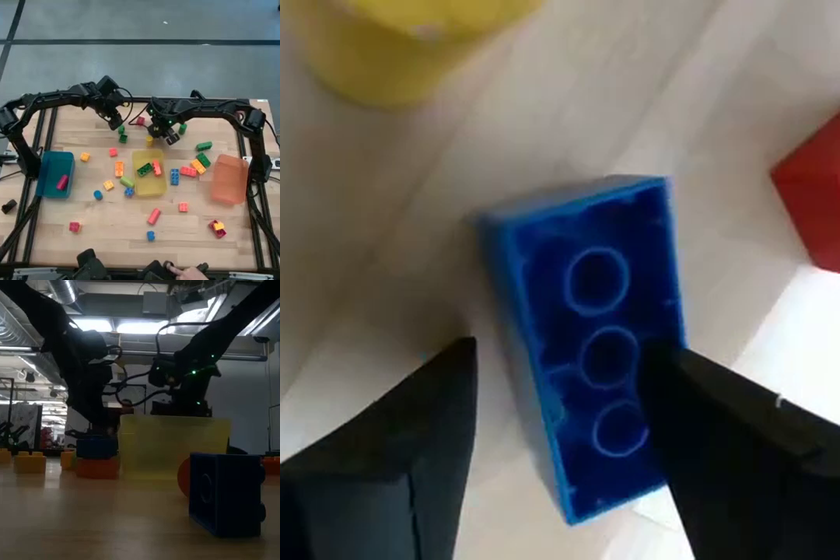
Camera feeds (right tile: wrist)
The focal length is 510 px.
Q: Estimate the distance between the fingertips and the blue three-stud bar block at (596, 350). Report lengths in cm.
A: 1.5
